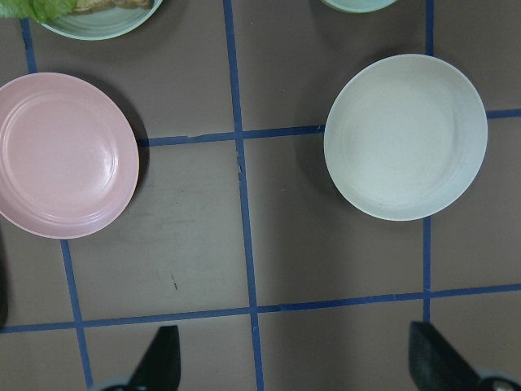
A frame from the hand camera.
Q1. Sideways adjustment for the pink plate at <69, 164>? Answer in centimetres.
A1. left: 25.9

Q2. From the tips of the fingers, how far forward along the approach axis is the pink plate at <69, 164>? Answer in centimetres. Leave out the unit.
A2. 32.4

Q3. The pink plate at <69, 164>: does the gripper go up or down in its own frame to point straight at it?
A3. up

